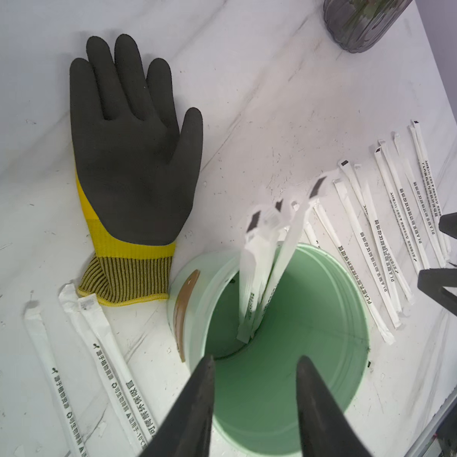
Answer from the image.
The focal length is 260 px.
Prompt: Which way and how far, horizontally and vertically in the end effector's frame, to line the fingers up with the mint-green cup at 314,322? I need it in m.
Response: The gripper should go 0.046 m right and 0.074 m down.

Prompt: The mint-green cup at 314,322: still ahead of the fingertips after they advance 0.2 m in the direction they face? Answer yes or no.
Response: no

